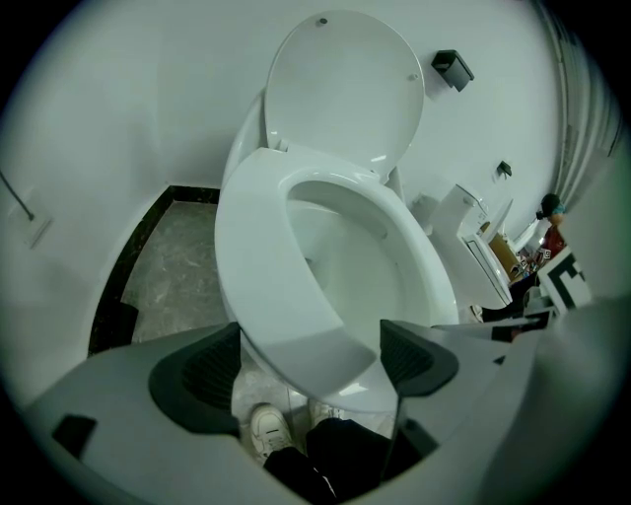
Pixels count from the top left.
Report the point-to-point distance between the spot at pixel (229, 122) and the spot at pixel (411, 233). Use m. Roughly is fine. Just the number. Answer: 0.72
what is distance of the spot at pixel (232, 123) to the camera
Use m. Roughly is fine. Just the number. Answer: 0.43
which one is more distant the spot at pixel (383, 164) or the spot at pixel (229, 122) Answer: spot at pixel (229, 122)
